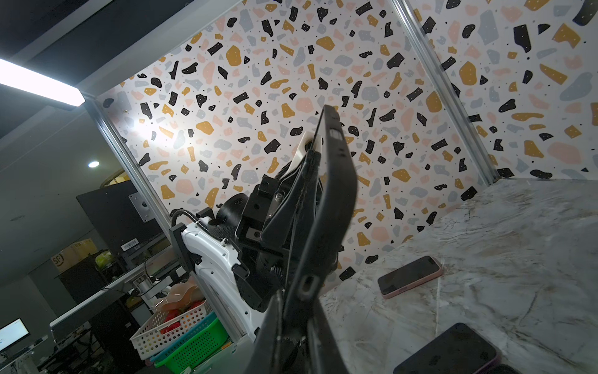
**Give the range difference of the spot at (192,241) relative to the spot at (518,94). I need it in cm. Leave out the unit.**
-13.6

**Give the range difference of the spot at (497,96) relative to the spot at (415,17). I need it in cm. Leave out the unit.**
-9.8

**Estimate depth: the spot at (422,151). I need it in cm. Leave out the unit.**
73.4

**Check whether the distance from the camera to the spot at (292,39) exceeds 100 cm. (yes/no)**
No

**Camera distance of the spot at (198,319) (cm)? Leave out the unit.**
72.9

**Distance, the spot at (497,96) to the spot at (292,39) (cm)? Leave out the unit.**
64.2

